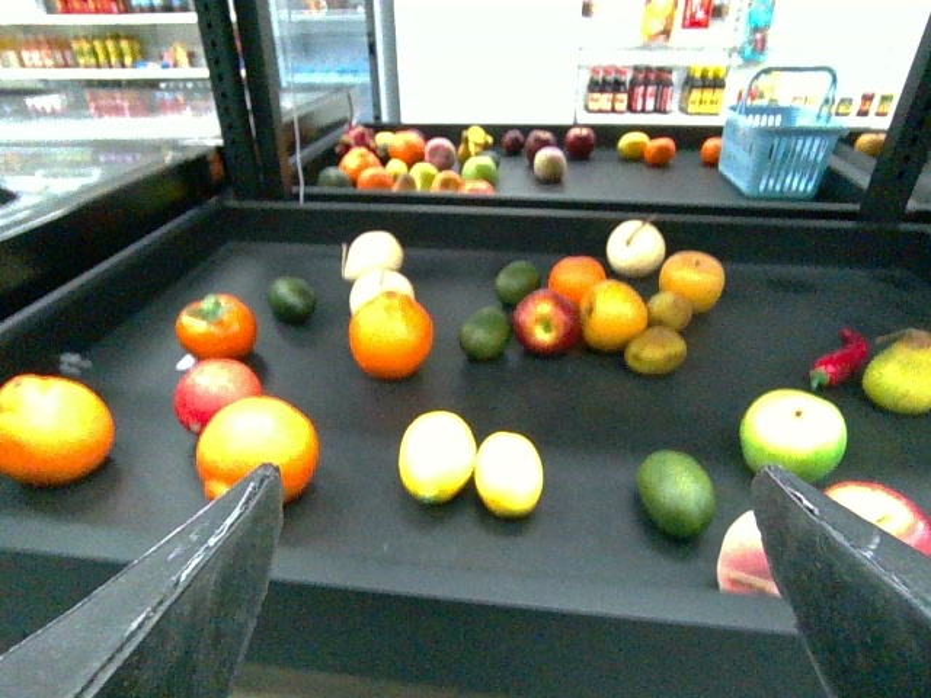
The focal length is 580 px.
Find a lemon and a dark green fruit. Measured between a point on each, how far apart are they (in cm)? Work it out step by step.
Lemon: pixel (509, 471), depth ≈ 47.8 cm
Dark green fruit: pixel (677, 492), depth ≈ 45.8 cm
Difference in the image plane ≈ 13.2 cm
Depth difference = 47.8 - 45.8 = 2.0 cm
Total distance = √(difference in the image plane² + depth difference²) = √(13.2² + 2.0²) = 13.4 cm
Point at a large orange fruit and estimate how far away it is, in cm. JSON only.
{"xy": [256, 442], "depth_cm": 45.9}
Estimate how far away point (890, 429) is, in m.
0.584
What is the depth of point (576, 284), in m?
0.786
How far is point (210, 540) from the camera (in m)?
0.077
